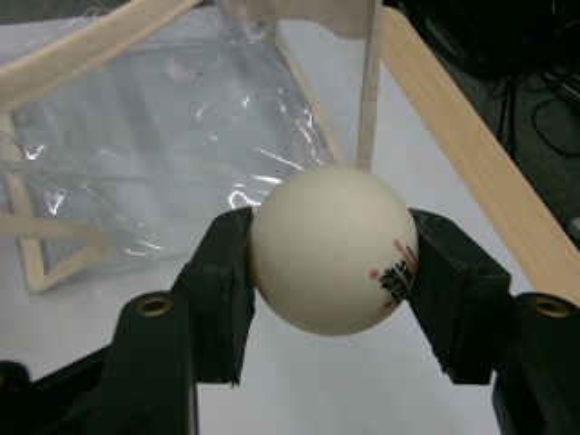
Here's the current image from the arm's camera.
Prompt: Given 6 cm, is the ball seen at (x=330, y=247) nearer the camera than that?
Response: No

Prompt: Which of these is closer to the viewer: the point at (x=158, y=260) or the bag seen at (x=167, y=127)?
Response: The point at (x=158, y=260)

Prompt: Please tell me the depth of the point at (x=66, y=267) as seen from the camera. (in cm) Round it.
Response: 23 cm

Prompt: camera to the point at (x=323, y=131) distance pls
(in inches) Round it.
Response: 14 in

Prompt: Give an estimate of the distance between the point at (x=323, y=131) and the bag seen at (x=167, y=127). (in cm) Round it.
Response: 14 cm

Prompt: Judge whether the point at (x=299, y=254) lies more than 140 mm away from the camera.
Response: No

